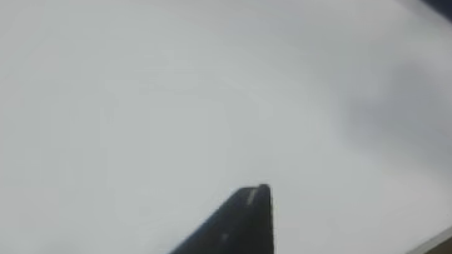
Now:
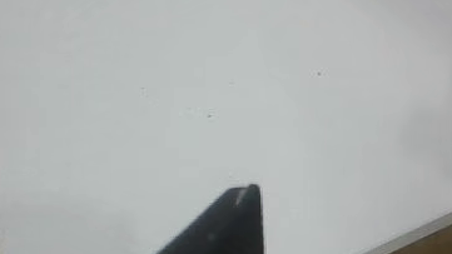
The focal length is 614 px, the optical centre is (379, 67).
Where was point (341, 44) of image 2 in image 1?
[235, 112]
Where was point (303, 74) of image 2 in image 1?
[196, 147]
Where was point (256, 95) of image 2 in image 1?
[144, 174]
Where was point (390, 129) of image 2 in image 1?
[287, 201]
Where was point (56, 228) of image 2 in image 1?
out of view
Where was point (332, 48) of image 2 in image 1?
[226, 117]
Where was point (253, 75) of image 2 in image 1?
[142, 152]
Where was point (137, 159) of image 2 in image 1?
out of view
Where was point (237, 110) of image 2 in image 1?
[124, 192]
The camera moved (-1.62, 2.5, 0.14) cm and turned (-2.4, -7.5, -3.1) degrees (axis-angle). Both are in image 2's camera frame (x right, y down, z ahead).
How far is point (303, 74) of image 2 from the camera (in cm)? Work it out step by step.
Same point in image 1: (196, 147)
Lens distortion: small
Without the rotation = (196, 147) rotated by (2.4, 7.5, 3.1) degrees = (278, 111)
Disparity in y = 111 - 74 = 37 px
Pixels from centre = 111 - 67 = 44 px
Depth = (focal length * move down - pixels from centre * move ahead) / disparity = (614 * 2.5 - 44 * 0.14) / 37 = (1535 - 6.16) / 37 = 1528.84 / 37 = 41.3 cm
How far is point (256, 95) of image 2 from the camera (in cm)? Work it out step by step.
Same point in image 1: (144, 174)
Lens distortion: small
Without the rotation = (144, 174) rotated by (2.4, 7.5, 3.1) degrees = (229, 134)
Disparity in y = 134 - 95 = 39 px
Pixels from centre = 134 - 67 = 67 px
Depth = (focal length * move down - pixels from centre * move ahead) / disparity = (614 * 2.5 - 67 * 0.14) / 39 = (1535 - 9.38) / 39 = 1525.62 / 39 = 39.1 cm
